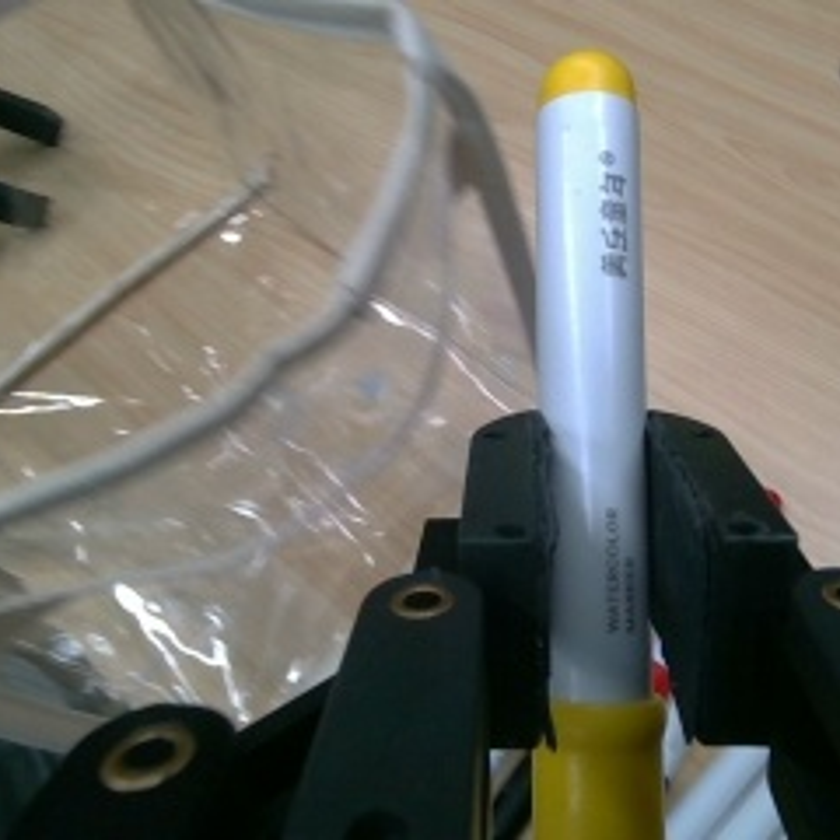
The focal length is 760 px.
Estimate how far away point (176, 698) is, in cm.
30.7
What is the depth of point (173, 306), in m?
0.41
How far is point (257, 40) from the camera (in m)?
0.52
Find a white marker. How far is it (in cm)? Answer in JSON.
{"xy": [593, 369], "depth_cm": 10.4}
